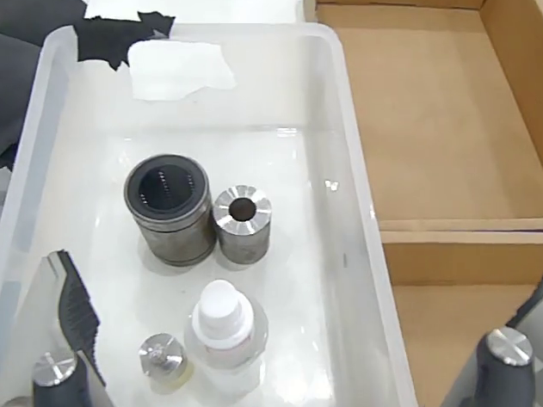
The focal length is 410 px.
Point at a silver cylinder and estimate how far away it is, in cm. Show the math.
Position in the image: (167, 195)
Edges: (160, 156), (180, 266)
Size in pixels = √((180 - 160)² + (266 - 156)²) = 112 px
Actual size ≈ 7.8 cm
Distance from the camera = focal length × actual size / size in pixels = 410 × 7.8 / 112 = 28.6 cm
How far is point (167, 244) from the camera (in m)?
0.270
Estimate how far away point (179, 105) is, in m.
0.335
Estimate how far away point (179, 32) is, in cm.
28.0
